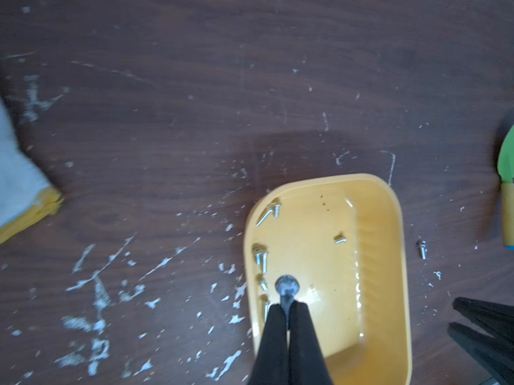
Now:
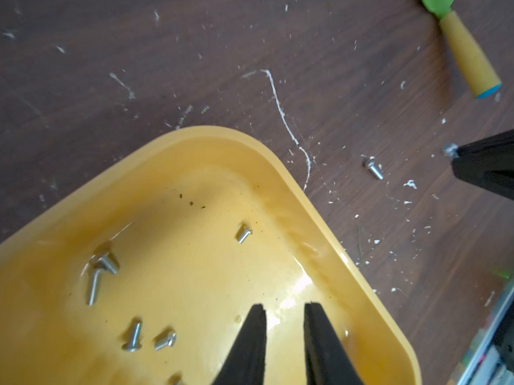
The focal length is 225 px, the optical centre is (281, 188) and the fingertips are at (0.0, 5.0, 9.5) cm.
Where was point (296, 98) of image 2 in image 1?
[400, 179]
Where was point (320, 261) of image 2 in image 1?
[375, 285]
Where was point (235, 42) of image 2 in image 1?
[386, 130]
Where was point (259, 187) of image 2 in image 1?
[364, 218]
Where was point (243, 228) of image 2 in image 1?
[341, 235]
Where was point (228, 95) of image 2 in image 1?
[368, 156]
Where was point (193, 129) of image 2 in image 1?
[371, 176]
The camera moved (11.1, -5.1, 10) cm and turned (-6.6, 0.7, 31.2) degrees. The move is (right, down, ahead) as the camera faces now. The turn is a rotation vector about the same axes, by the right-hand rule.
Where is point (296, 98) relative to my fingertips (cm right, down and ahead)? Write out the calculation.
In image 1: (400, 179)
Lens distortion: small
Corrected for the turn = (400, 179) rotated by (6.6, -0.7, -31.2) degrees = (371, 93)
Shift in x = 371 - 296 = 75 px
Pixels from centre = 371 - 281 = 90 px
Depth = (focal length × move right - pixels from centre × move ahead) / shift = (225 × 11.1 - 90 × 10) / 75 = (2497.5 - 900) / 75 = 1597.5 / 75 = 21.3 cm
Right of the camera ≈ 1.4 cm
Down from the camera ≈ -8.0 cm
From the fingertips = (right, down, depth) - fingertips = (1.4, -8.0, 21.3) - (0.0, 5.0, 9.5) = (1.4, -13.0, 11.8) cm
Between the fingers? no
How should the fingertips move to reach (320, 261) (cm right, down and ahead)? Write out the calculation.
In image 1: (375, 285)
Lens distortion: small
Corrected for the turn = (375, 285) rotated by (6.6, -0.7, -31.2) degrees = (398, 198)
Shift in x = 398 - 320 = 78 px
Pixels from centre = 398 - 281 = 117 px
Depth = (focal length × move right - pixels from centre × move ahead) / shift = (225 × 11.1 - 117 × 10) / 78 = (2497.5 - 1170) / 78 = 1327.5 / 78 = 17.0 cm
Right of the camera ≈ 3.0 cm
Down from the camera ≈ 5.2 cm
From the fingertips = (right, down, depth) - fingertips = (3.0, 5.2, 17.0) - (0.0, 5.0, 9.5) = (3.0, 0.2, 7.5) cm
Between the fingers? no
